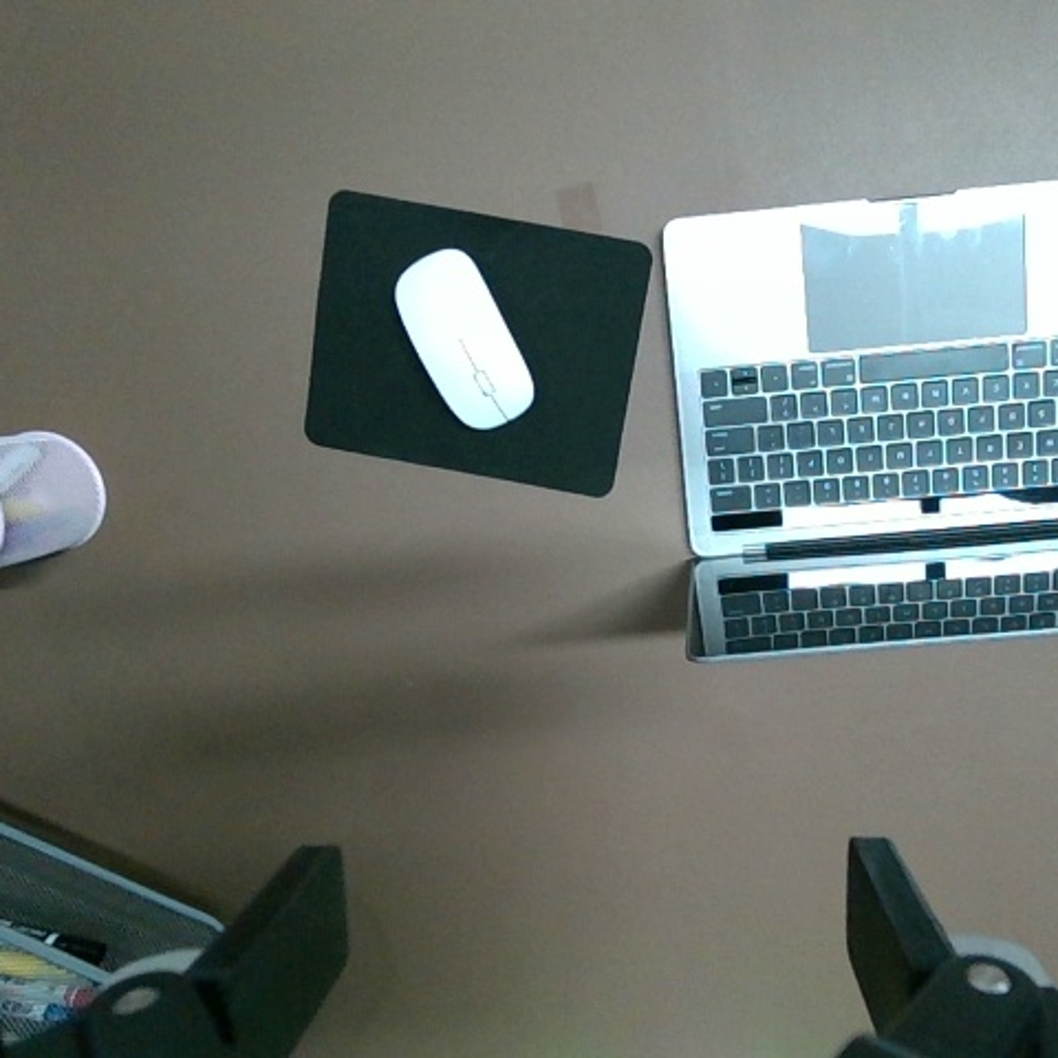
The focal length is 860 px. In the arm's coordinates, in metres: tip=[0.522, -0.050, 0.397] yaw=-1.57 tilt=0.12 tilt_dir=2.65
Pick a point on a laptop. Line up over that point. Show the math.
Laptop: pixel (915, 375)
Where the gripper would land: (674, 514)
Offset right in the picture ≈ 0.152 m
Offset up in the picture ≈ 0.085 m
Picture right, in the arm's axes = (cos(yaw), sin(yaw)) = (cos(-1.57), sin(-1.57)) = (0.001, -1.000)
Picture up, in the arm's axes = (-sin(yaw), cos(yaw)) = (1.000, 0.001)
Move = offset right × picture right + offset up × picture up = 0.152 × (0.001, -1.000) + 0.085 × (1.000, 0.001) = (0.085, -0.152) m
New position = tip + move = (0.522, -0.050) + (0.085, -0.152) = (0.607, -0.202) m
Length of the move = √(0.085² + (-0.152)²) = 0.174 m
Lined up to begin with (within 0.02 m)? 0.174 ≥ 0.02, so no
